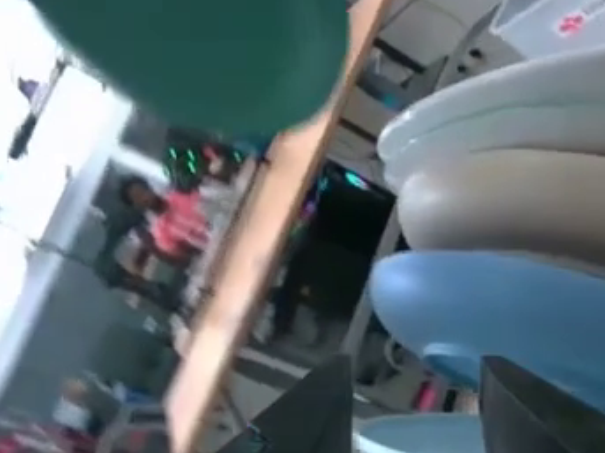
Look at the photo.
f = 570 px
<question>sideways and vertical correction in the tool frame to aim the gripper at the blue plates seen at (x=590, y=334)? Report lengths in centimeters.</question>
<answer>7.3 right and 3.7 down</answer>
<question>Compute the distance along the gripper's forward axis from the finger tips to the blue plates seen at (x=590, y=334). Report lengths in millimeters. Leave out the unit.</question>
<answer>97</answer>
